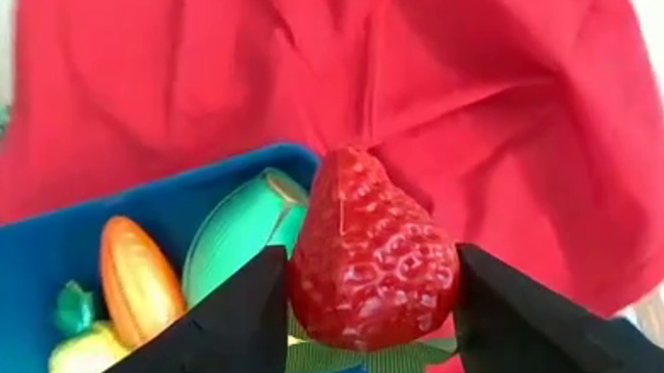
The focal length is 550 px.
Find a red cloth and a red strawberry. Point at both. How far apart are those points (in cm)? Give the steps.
Red cloth: at (254, 14), depth ≈ 30.9 cm
Red strawberry: at (372, 268), depth ≈ 8.8 cm
Offset across the image ≈ 11.5 cm
Depth offset = 30.9 - 8.8 = 22.1 cm
Distance = √(offset across the image² + depth offset²) = √(11.5² + 22.1²) = 24.9 cm
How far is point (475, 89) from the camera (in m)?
0.291
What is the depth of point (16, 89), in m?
0.331
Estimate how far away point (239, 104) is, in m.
0.310
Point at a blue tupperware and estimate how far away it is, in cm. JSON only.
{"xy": [34, 252], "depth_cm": 31.2}
